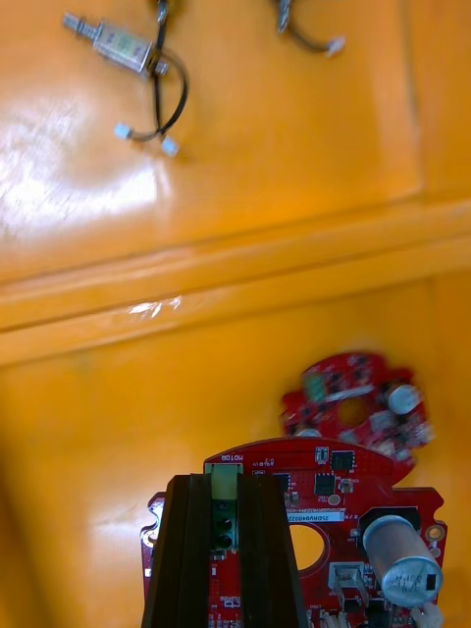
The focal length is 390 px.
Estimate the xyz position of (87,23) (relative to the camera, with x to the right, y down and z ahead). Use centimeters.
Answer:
(-7.6, -15.4, 20.8)

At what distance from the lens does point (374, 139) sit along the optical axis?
0.725 ft

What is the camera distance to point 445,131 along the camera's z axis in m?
0.206

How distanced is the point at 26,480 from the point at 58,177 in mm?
200

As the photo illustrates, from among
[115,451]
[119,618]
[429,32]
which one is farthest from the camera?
[119,618]

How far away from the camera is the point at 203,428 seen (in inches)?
9.92

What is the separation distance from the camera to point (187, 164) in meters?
0.223

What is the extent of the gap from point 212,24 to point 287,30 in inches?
1.64

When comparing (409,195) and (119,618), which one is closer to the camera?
(409,195)

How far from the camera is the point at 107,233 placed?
23.0 centimetres

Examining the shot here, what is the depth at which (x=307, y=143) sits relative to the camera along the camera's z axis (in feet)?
0.726

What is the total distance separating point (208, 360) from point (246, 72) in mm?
170

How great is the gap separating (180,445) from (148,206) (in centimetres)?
15.4

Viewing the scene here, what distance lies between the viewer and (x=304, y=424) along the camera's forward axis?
242 mm

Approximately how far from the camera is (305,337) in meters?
0.241

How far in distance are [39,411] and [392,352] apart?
9.08 inches

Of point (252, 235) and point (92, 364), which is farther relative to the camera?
point (92, 364)

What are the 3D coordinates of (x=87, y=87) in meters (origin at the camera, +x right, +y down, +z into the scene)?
(-0.078, -0.122, 0.215)

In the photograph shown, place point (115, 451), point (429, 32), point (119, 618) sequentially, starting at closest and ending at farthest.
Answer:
point (429, 32), point (115, 451), point (119, 618)

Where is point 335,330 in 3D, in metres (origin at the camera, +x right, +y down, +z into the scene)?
(0.068, 0.016, 0.241)

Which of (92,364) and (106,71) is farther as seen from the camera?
(92,364)

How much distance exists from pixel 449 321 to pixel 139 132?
21.3 centimetres

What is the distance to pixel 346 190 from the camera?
226mm
